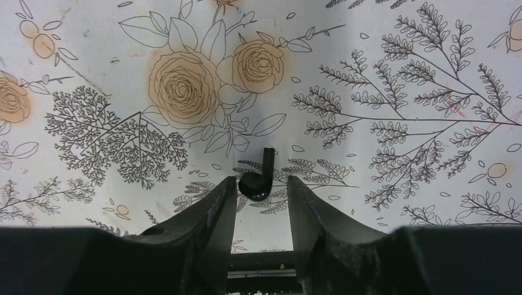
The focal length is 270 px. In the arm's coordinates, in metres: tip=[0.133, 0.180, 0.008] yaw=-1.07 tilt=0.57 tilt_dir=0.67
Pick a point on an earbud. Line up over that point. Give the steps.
Earbud: pixel (254, 181)
Where the gripper would land: (262, 183)
Error right in the image: about -0.004 m
Error up in the image: about 0.000 m
Image right, in the arm's axes = (cos(yaw), sin(yaw)) = (cos(-1.07), sin(-1.07)) = (0.480, -0.877)
Image up, in the arm's axes = (-sin(yaw), cos(yaw)) = (0.877, 0.480)
Move = error right * image right + error up * image up = -0.004 * (0.480, -0.877) + 0.000 * (0.877, 0.480) = (-0.002, 0.004) m
Goal = tip + move = (0.133, 0.180) + (-0.002, 0.004) = (0.131, 0.184) m
Length of the move = sqrt((-0.002)^2 + 0.004^2) = 0.004 m
Already lined up (within 0.02 m)? 0.004 < 0.02, so yes
